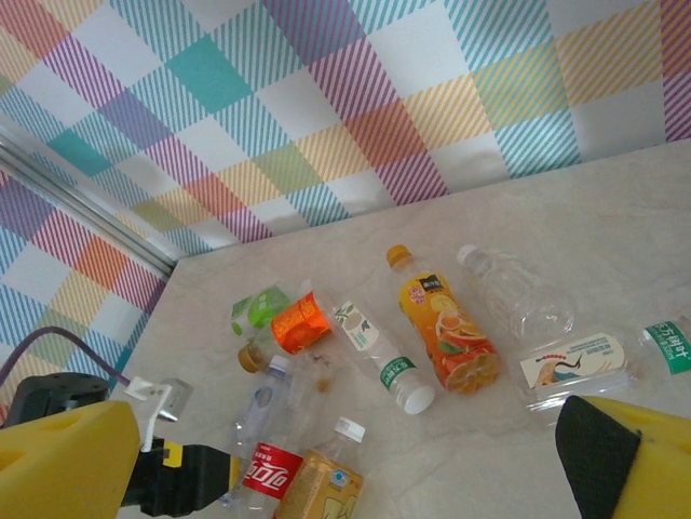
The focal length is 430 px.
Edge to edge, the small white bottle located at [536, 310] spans 5.9 cm.
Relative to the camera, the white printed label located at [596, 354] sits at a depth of 34.1 cm.
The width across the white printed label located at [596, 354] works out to 2.8 cm.
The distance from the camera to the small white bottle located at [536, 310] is 38.5 cm.
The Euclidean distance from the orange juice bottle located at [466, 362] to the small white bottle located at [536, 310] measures 7.9 cm.
